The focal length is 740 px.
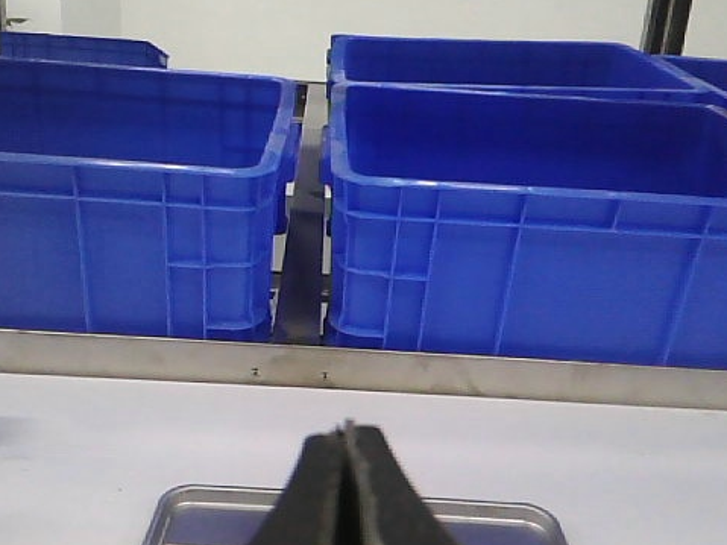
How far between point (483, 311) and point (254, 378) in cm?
18.7

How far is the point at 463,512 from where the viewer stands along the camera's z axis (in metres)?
0.445

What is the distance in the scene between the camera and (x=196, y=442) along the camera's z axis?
50.5 cm

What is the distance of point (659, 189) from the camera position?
0.803 metres

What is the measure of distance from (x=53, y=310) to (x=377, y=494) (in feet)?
1.777

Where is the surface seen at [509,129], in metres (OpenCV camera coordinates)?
(0.151, -0.148, 0.780)

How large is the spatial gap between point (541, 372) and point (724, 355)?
14.1cm

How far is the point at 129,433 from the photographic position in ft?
1.677

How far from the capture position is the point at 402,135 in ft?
2.556

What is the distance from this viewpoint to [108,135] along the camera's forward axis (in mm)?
792

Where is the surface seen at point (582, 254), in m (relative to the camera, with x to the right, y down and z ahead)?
(0.159, -0.013, 0.547)

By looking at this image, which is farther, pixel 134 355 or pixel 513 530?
pixel 134 355

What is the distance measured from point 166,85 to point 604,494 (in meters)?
0.570

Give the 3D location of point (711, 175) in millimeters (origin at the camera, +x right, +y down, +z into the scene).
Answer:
(344, -96, 754)

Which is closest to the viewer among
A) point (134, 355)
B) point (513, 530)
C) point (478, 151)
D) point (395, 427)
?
point (513, 530)

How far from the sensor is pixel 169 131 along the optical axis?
0.789 meters

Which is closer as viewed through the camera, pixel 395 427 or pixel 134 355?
pixel 395 427

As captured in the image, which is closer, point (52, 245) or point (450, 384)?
point (52, 245)

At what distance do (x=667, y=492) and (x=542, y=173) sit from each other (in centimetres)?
39.6

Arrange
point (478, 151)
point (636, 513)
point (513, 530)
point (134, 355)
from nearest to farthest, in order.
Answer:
point (513, 530) → point (636, 513) → point (134, 355) → point (478, 151)

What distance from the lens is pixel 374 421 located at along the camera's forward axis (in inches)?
21.53

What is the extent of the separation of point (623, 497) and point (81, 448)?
354mm

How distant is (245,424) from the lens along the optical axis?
0.533 m
